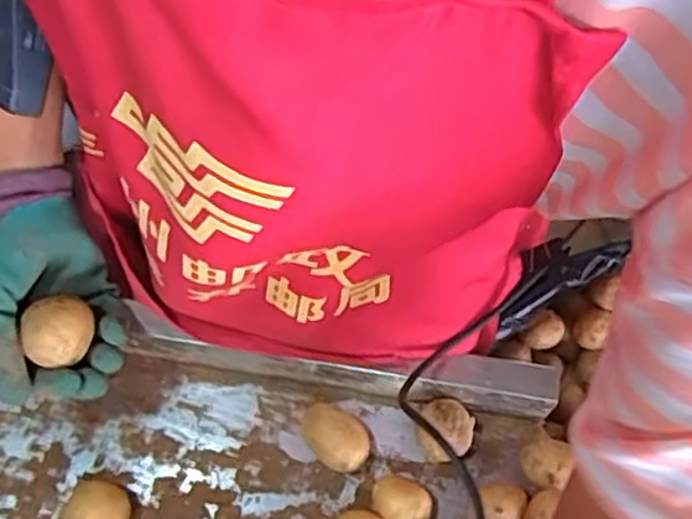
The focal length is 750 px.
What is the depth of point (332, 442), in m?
0.504
